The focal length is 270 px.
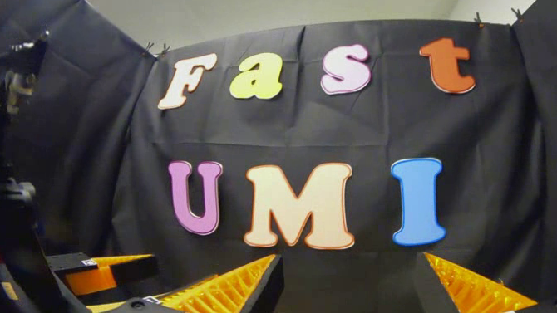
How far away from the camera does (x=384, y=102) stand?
0.836 meters

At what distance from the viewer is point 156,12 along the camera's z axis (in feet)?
8.275

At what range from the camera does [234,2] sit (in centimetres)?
238.8

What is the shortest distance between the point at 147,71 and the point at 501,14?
2.143 metres

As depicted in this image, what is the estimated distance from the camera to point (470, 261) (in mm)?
594

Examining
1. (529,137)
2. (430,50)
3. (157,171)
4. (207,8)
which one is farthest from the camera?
(207,8)

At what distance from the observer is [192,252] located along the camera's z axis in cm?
94.7

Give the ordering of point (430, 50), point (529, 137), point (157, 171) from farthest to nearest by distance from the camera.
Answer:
point (157, 171) > point (430, 50) > point (529, 137)

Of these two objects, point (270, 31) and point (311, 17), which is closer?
point (270, 31)

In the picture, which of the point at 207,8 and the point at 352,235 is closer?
the point at 352,235

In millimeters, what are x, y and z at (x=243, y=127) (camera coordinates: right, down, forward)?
(-137, -122, 999)

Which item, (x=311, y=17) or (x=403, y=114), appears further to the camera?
(x=311, y=17)

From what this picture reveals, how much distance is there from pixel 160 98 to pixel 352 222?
1.095 meters

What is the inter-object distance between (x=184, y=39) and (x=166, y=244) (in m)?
3.151

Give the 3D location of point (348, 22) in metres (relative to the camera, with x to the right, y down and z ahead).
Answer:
(0.274, -0.677, 1.006)

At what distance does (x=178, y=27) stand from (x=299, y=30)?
2.590 metres

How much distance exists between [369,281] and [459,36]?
43.51 inches

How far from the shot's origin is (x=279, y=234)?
0.848m

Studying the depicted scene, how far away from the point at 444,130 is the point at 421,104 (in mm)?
134

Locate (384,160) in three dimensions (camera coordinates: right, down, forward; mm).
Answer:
(330, 17, 785)

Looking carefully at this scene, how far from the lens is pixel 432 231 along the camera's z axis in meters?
0.669

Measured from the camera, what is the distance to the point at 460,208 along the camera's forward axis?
2.131 feet

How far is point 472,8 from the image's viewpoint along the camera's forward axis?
1330mm
